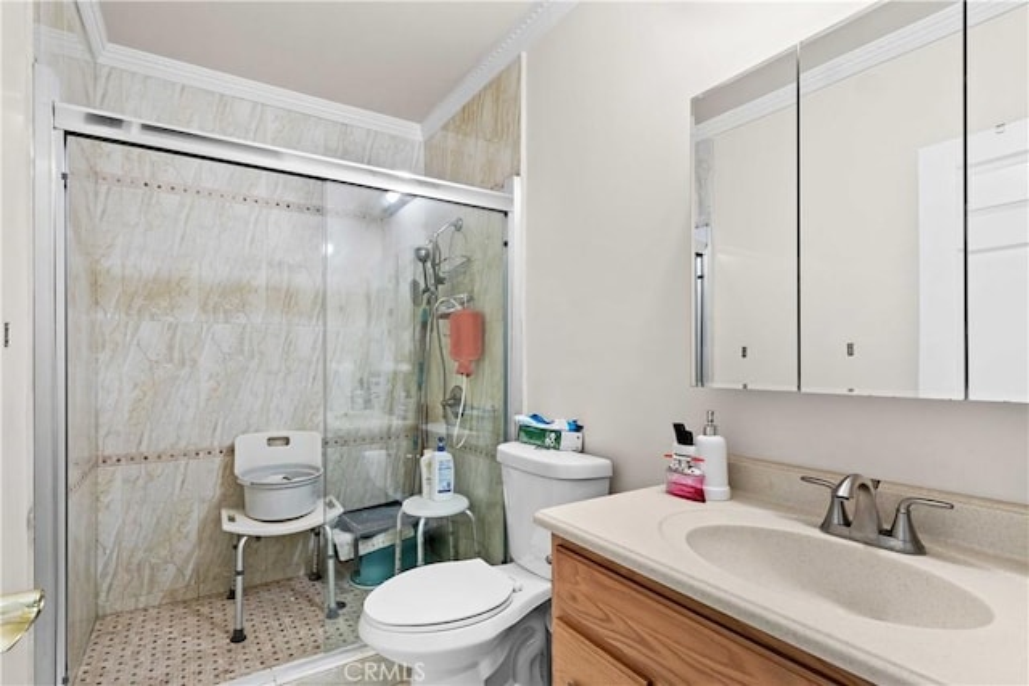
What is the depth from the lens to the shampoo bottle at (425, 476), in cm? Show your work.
Edges: (427, 448), (425, 497)
Real span across the line of sight: about 19.3 cm
Apparent span = sqrt((427 - 425)^2 + (497 - 448)^2) = 49 px
Focal length: about 520 px
Distance = focal length * real span / apparent span = 520 * 19.3 / 49 = 204.8 cm
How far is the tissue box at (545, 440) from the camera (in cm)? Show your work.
Edges: (516, 435), (583, 442)
Real span across the line of sight: about 22.9 cm
Apparent span = sqrt((583 - 516)^2 + (442 - 435)^2) = 67 px
Distance = focal length * real span / apparent span = 520 * 22.9 / 67 = 177.7 cm
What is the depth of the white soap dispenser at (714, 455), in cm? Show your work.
Edges: (707, 410), (722, 501)
Real span across the line of sight: about 21.0 cm
Apparent span = sqrt((722 - 707)^2 + (501 - 410)^2) = 92 px
Distance = focal length * real span / apparent span = 520 * 21.0 / 92 = 118.7 cm
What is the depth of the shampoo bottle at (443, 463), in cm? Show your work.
Edges: (443, 437), (443, 497)
Real span across the line of sight: about 23.8 cm
Apparent span = 497 - 437 = 60 px
Distance = focal length * real span / apparent span = 520 * 23.8 / 60 = 206.3 cm
